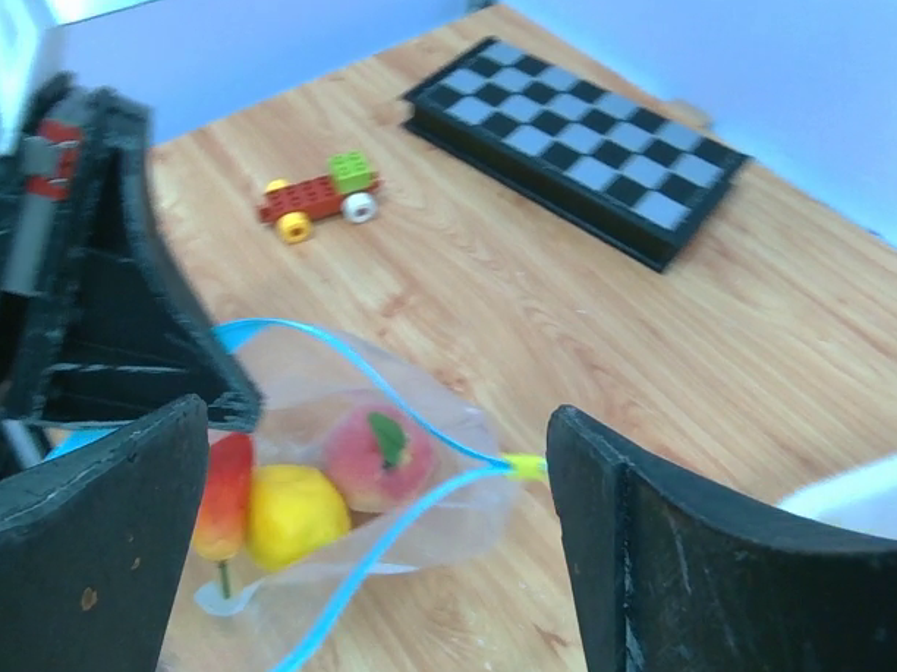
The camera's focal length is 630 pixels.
Range to the lemon? Answer in a sentence.
I'd say 364 mm.

need width of the lemon
Tell me briefly.
Close to 55 mm.

